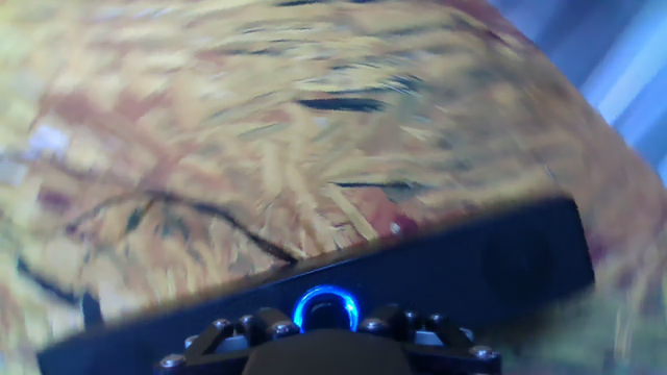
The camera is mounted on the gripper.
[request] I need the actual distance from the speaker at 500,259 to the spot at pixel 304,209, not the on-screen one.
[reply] About 5.2 inches.
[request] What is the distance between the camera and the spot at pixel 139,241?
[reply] About 12.6 inches.
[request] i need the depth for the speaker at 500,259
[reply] About 10.7 inches.
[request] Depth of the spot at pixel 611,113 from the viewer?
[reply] About 13.4 inches.
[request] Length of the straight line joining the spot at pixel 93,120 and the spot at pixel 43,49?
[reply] About 2.4 inches.
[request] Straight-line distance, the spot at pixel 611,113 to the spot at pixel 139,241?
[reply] About 13.5 inches.
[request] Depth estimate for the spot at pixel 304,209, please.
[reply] About 12.8 inches.
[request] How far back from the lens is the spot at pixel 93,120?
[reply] About 12.7 inches.
